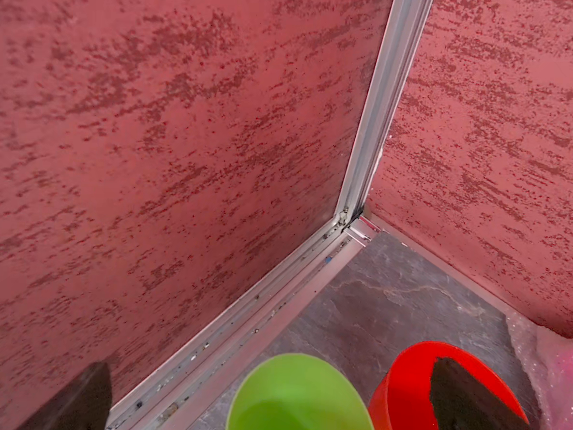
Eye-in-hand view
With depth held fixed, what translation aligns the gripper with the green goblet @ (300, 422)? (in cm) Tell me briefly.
Just 2.2 centimeters to the right and 16.2 centimeters down.
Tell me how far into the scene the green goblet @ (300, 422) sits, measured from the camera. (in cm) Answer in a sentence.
The depth is 23.9 centimeters.
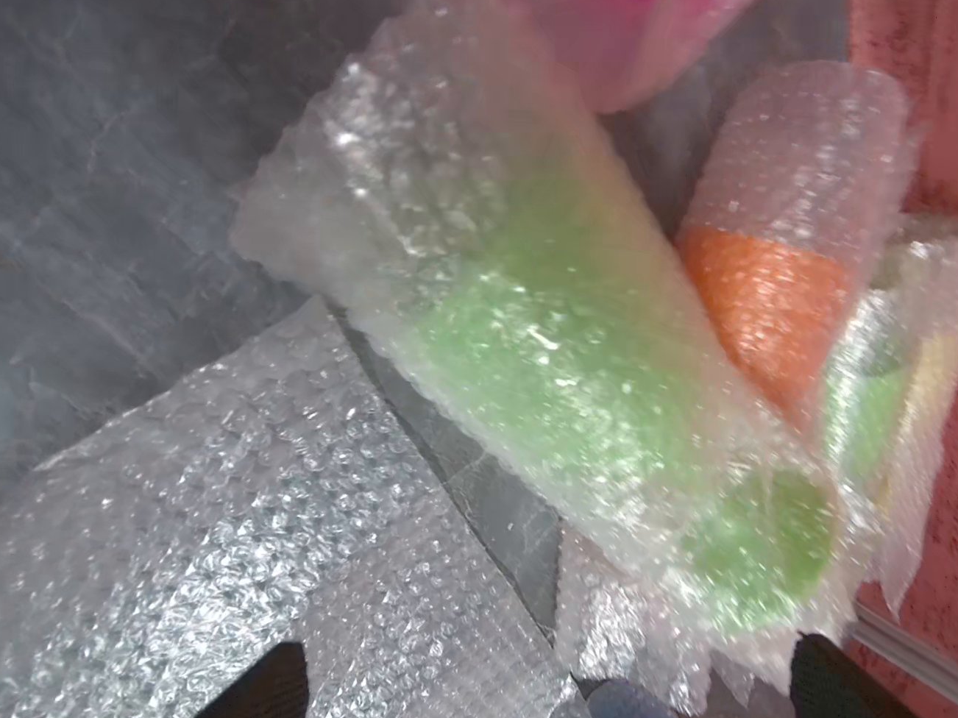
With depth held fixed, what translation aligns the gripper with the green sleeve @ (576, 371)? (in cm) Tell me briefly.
Just 0.7 centimeters to the right and 2.7 centimeters up.
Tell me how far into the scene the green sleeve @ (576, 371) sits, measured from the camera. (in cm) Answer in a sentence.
The depth is 14.1 centimeters.
